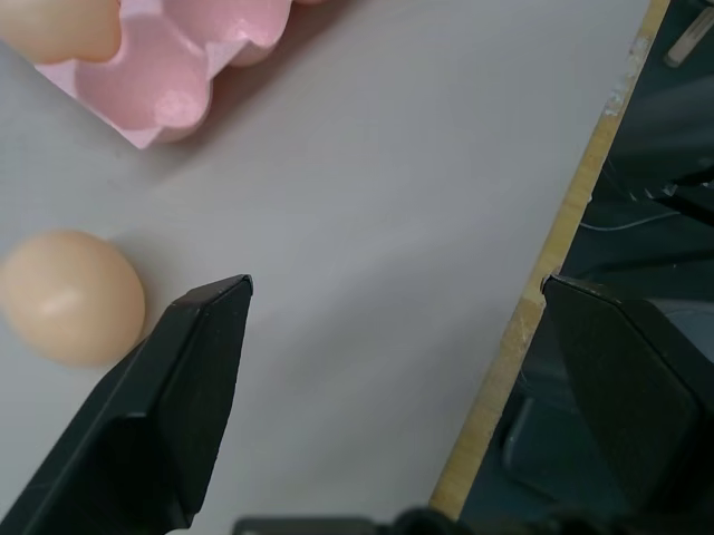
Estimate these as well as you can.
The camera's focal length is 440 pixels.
What's the distance from my viewpoint to pixel <162, 80>? Tell me briefly.
Answer: Seen from the camera, pixel <162, 80> lies at a depth of 18.2 cm.
What's the camera's distance to pixel <450, 174>? Tell me briefly.
Answer: Measured from the camera, pixel <450, 174> is 18.4 cm away.
how far past pixel <179, 323> is pixel <317, 51>, depth-wise
Tell me briefly.
Answer: With pixel <179, 323> set to zero depth, pixel <317, 51> sits at 13.0 cm.
Let me know the depth of pixel <100, 385>. Tell me briefly.
Answer: Pixel <100, 385> sits 6.5 cm from the camera.
